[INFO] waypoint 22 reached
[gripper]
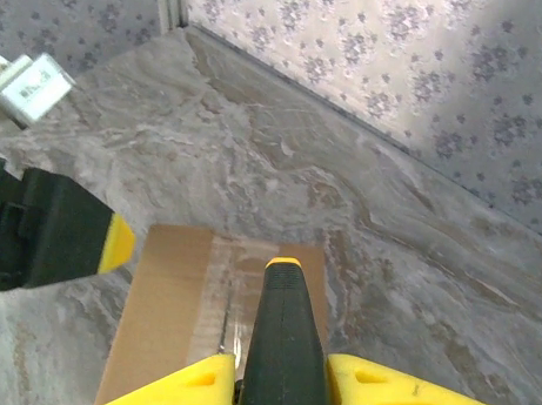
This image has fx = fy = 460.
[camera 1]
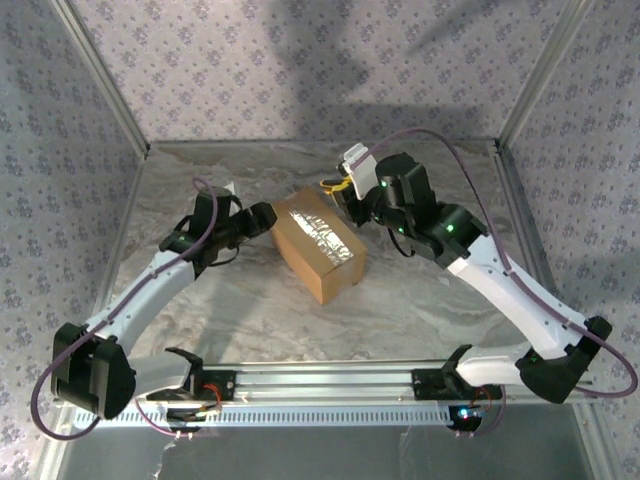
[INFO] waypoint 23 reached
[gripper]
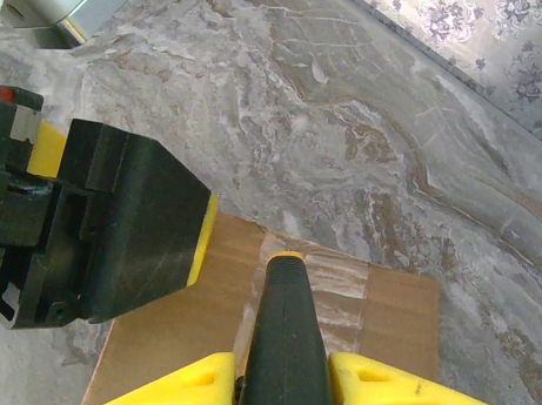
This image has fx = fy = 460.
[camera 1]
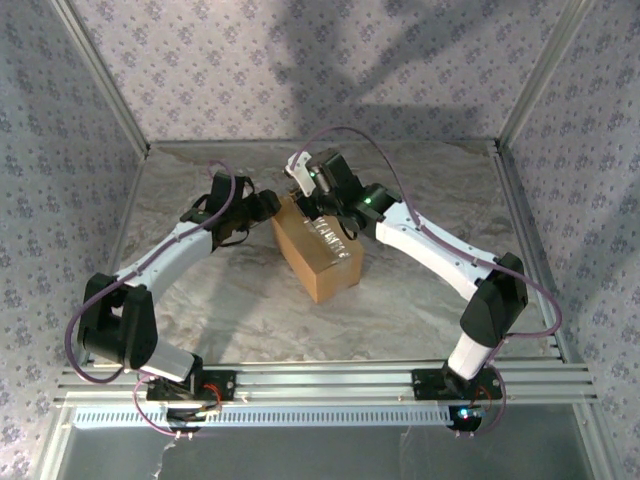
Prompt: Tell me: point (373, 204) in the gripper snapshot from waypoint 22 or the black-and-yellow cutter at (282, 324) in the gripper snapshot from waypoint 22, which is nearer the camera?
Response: The black-and-yellow cutter at (282, 324) in the gripper snapshot from waypoint 22

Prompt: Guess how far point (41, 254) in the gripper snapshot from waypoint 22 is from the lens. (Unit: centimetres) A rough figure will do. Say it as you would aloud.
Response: Twenty-three centimetres

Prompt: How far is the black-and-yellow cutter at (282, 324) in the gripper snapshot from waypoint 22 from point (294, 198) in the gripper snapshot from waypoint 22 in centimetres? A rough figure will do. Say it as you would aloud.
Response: Fifty centimetres

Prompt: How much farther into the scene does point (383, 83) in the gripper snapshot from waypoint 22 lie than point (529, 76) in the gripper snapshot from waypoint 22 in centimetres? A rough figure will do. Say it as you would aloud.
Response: Fourteen centimetres

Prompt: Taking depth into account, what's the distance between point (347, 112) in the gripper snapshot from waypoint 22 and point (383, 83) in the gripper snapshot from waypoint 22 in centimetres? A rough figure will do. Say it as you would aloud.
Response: Nine centimetres

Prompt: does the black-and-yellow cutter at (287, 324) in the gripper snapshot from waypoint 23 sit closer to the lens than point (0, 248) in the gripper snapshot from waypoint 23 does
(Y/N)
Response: Y

